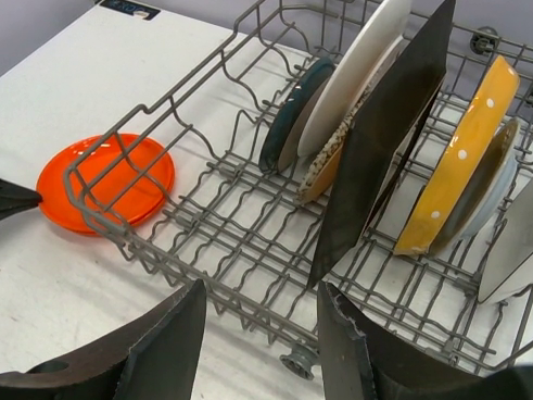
How wide is the yellow plate at pixel (493, 97), for grasping purposes?

Approximately 2.6 centimetres.

Give me a length estimate for the yellow plate at pixel (493, 97).

Approximately 16.6 centimetres.

